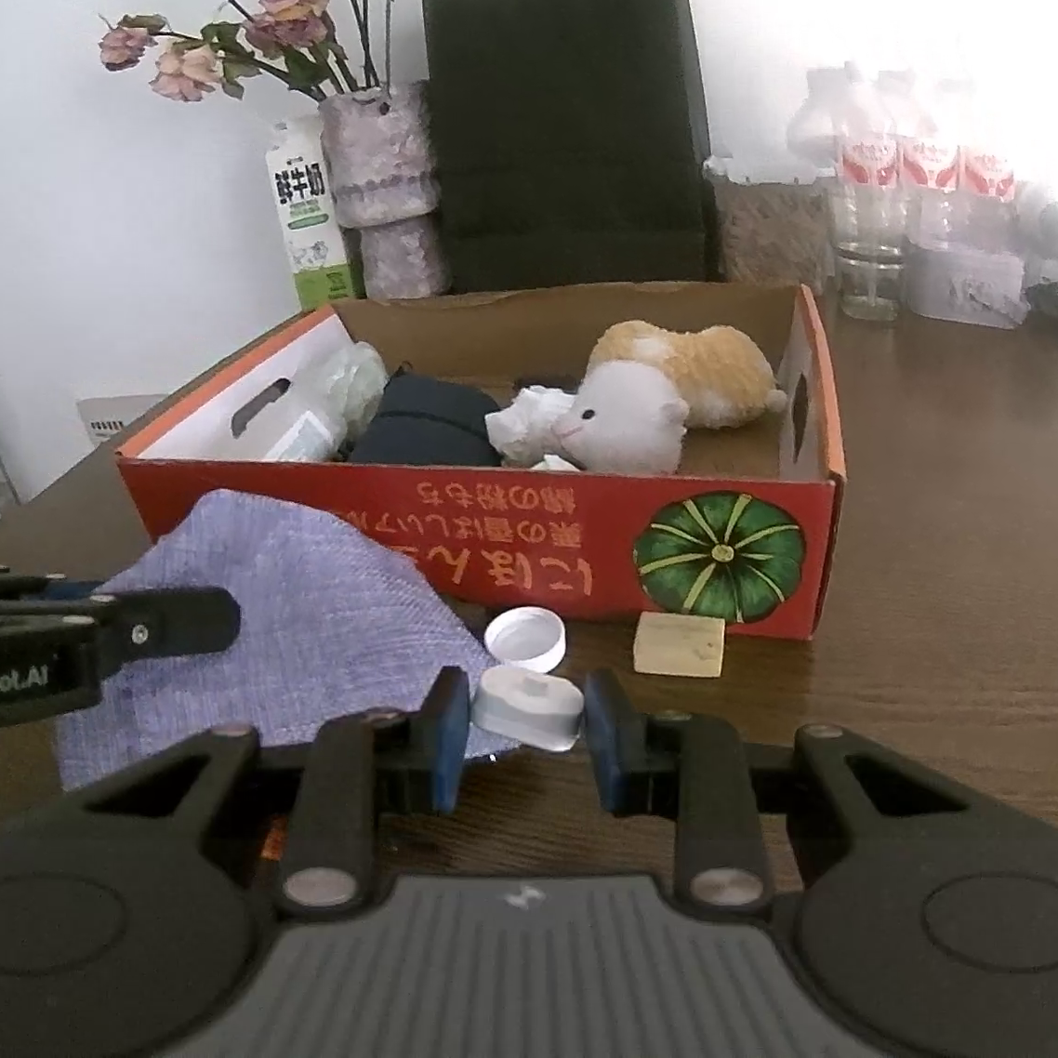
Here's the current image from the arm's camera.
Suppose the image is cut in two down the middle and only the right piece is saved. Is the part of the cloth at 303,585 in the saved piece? no
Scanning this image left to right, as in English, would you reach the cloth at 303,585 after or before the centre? before
